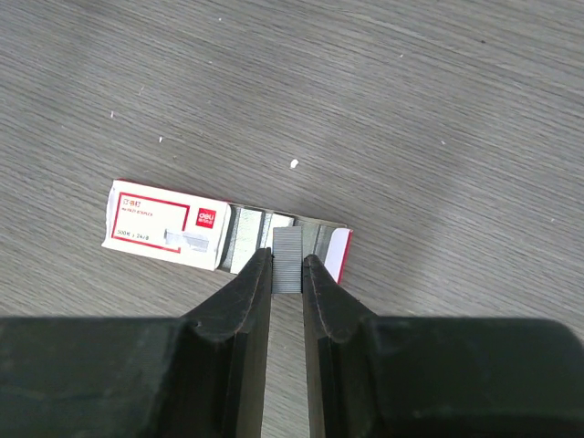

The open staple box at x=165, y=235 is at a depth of 20 centimetres.
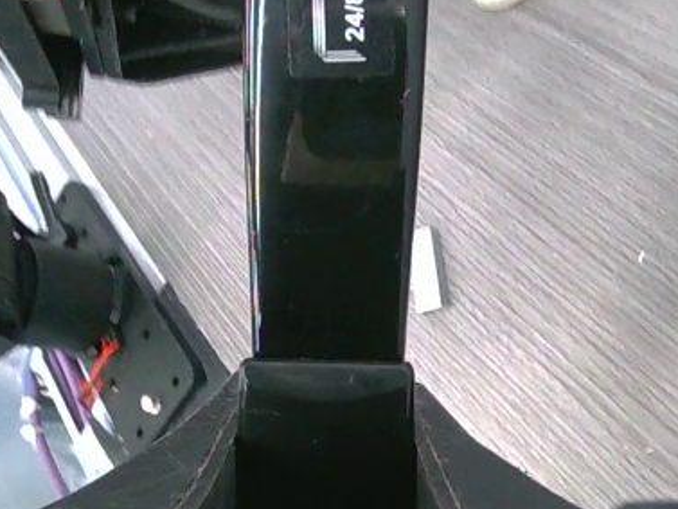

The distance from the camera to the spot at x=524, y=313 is 28 centimetres.
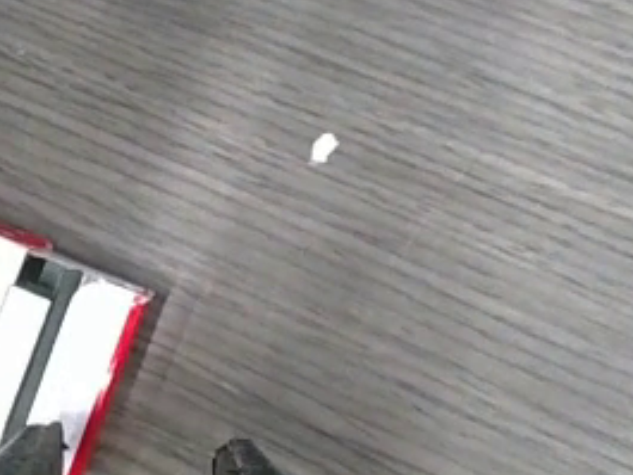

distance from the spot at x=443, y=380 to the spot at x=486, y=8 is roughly 6 centimetres
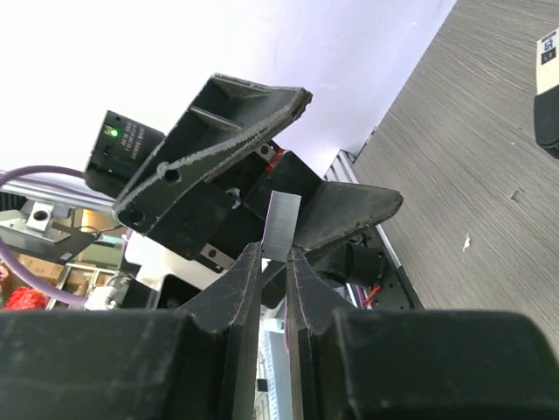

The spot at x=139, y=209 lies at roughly 19 centimetres from the camera.
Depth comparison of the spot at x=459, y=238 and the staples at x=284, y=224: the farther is the spot at x=459, y=238.
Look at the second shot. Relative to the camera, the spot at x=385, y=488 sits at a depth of 11 centimetres.
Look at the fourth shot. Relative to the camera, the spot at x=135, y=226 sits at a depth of 19 centimetres.
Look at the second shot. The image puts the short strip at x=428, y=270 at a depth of 31 centimetres.
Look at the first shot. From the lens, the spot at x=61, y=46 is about 22 centimetres away.
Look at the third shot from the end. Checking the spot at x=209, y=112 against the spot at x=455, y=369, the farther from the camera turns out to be the spot at x=209, y=112.
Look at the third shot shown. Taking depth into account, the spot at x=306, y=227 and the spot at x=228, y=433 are 4 centimetres apart.
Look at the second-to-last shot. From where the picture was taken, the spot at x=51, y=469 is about 12 centimetres away.
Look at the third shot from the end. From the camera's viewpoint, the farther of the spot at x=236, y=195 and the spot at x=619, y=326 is the spot at x=236, y=195.
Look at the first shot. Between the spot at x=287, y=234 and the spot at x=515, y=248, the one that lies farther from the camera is the spot at x=515, y=248.
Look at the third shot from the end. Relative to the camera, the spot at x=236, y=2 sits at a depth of 19 centimetres.
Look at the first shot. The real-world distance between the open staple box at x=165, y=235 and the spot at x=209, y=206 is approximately 3 centimetres.
